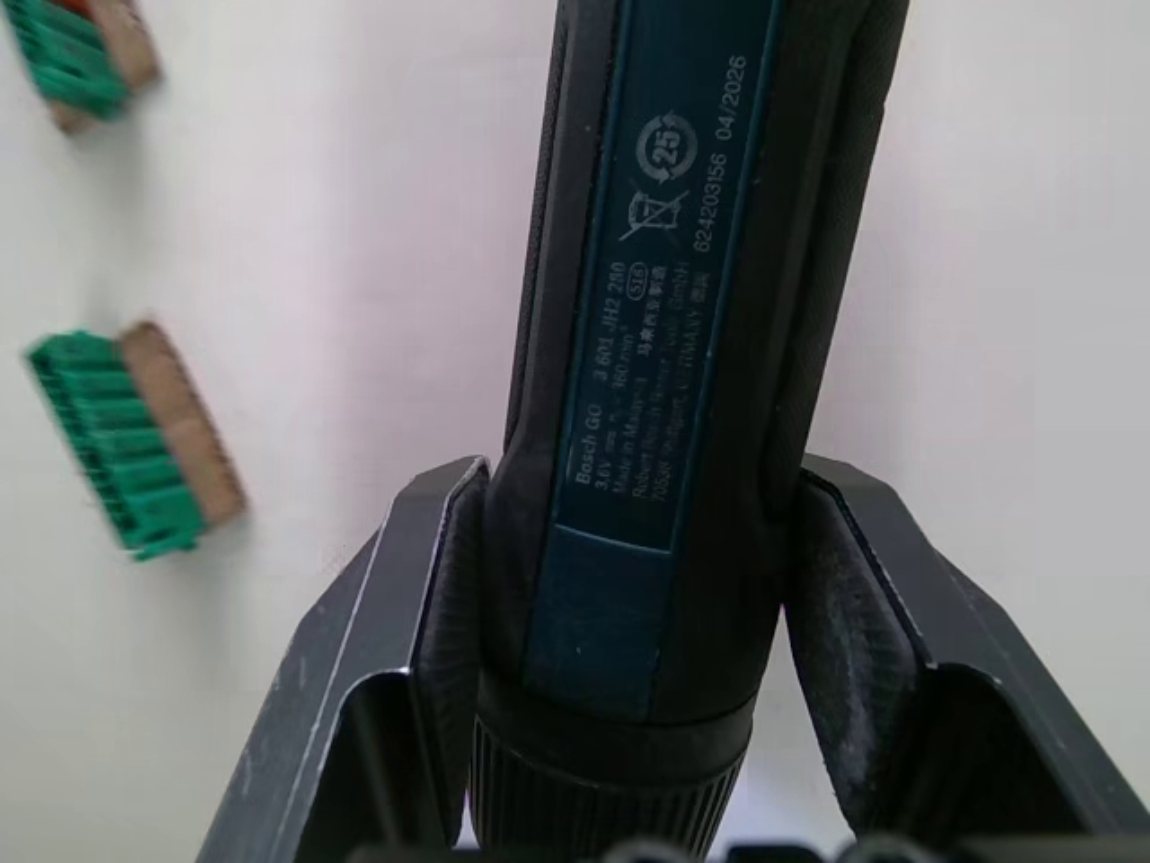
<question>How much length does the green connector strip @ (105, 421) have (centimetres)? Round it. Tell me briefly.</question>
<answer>Roughly 5 cm.</answer>
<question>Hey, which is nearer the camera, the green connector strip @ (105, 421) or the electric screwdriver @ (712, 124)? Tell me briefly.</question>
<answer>Going with the electric screwdriver.</answer>
